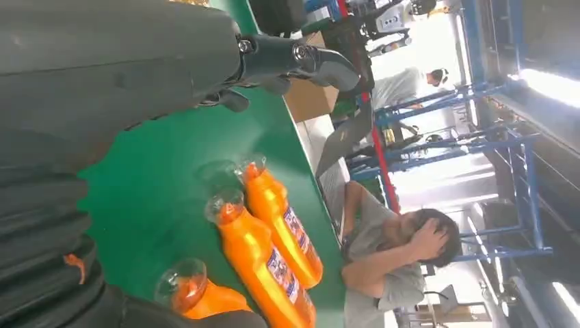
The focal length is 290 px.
From the camera, how far is the surface at column 238, row 171? No need to be exact. ~50cm
From the camera, how far is the surface at column 257, row 152? No need to be exact. ~62cm
From the camera, how far is the surface at column 325, row 106? No need to be exact. ~83cm
From the camera, how far is the surface at column 291, row 272? No need to be exact. ~49cm
From the camera, how far is the surface at column 343, row 274? No need to be exact. ~90cm
